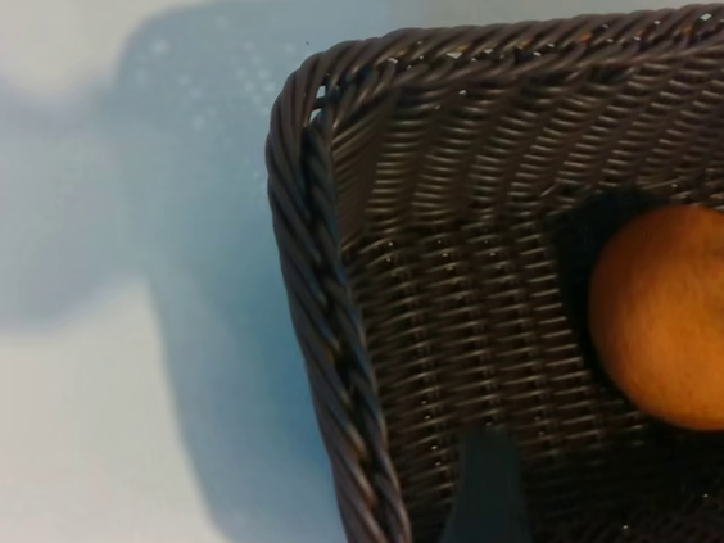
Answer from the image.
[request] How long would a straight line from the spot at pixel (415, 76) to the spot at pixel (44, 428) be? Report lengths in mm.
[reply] Somewhere around 169 millimeters.
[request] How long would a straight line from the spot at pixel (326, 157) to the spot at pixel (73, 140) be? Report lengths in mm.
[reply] Somewhere around 117 millimeters.
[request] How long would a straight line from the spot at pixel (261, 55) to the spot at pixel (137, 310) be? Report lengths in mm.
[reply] Somewhere around 102 millimeters.
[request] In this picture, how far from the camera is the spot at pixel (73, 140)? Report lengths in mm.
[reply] Around 231 millimeters.
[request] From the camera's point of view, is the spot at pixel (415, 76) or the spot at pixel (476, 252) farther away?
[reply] Farther: the spot at pixel (476, 252)
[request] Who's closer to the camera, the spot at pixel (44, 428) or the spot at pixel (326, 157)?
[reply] That's the spot at pixel (326, 157).
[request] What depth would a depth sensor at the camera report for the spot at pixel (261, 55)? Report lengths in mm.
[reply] I'd say 246 millimeters.
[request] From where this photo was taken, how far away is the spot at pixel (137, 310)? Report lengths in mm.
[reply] Estimated at 237 millimeters.
